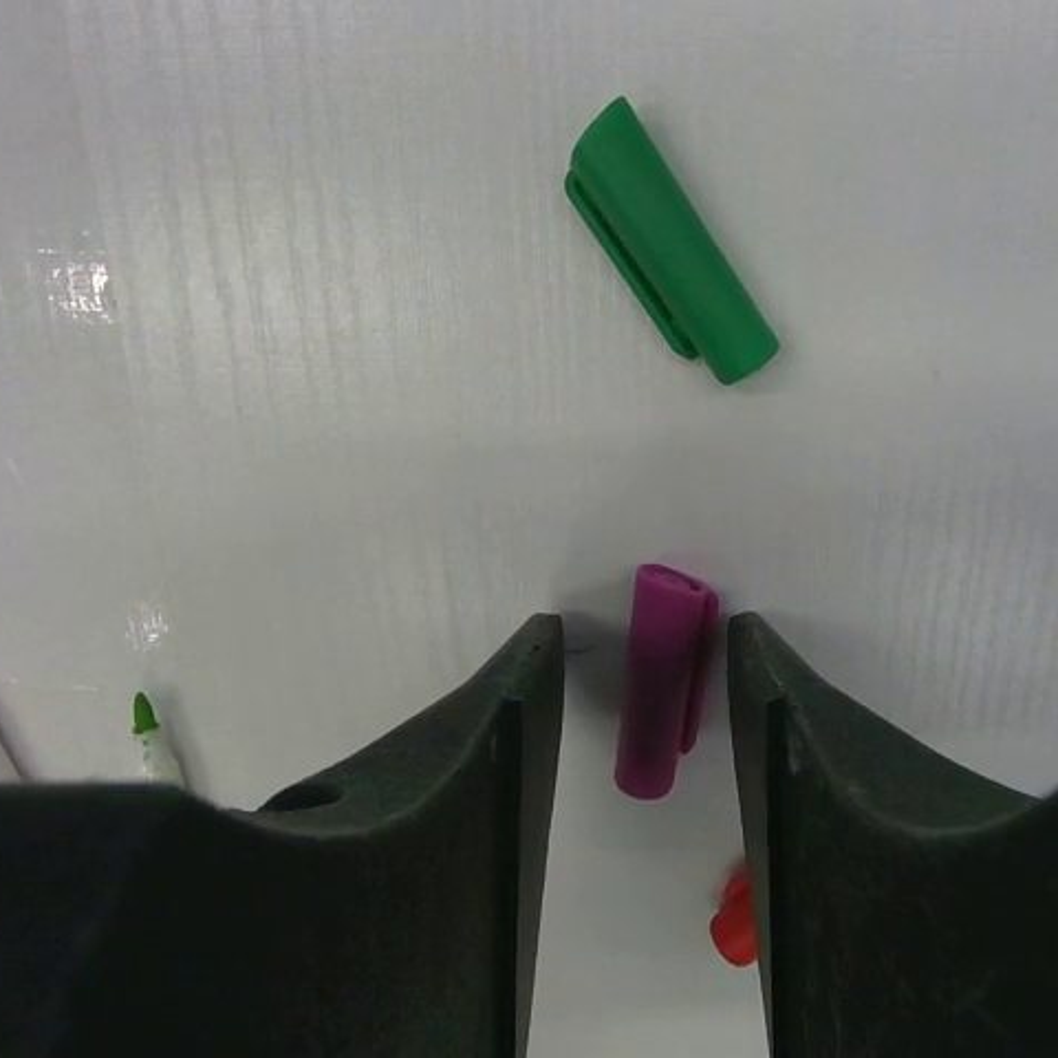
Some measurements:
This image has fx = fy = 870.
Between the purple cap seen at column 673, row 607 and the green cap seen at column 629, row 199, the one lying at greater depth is the purple cap.
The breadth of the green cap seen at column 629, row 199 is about 1.4 centimetres.
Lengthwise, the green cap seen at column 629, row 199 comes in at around 4.0 centimetres.
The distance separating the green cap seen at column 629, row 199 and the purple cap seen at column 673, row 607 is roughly 6.2 centimetres.
